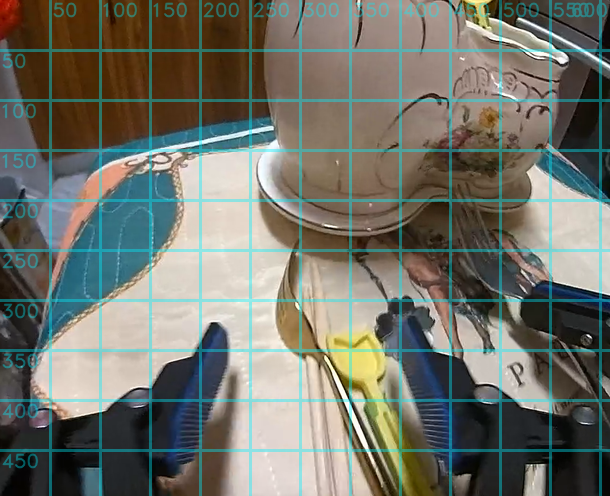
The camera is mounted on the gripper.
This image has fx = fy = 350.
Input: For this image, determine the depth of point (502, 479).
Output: Roughly 4.9 centimetres
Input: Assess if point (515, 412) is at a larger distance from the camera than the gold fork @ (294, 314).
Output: No
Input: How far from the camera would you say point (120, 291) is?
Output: Roughly 15.7 centimetres
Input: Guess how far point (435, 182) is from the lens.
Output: Roughly 18.9 centimetres
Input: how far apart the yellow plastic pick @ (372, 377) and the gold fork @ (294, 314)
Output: Roughly 4.3 centimetres
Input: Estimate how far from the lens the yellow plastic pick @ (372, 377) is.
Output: Roughly 13.5 centimetres
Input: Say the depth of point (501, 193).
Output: Roughly 19.3 centimetres
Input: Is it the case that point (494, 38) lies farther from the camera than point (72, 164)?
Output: No
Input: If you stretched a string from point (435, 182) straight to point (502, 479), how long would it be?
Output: Roughly 16.7 centimetres
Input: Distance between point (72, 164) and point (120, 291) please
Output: Roughly 115.4 centimetres
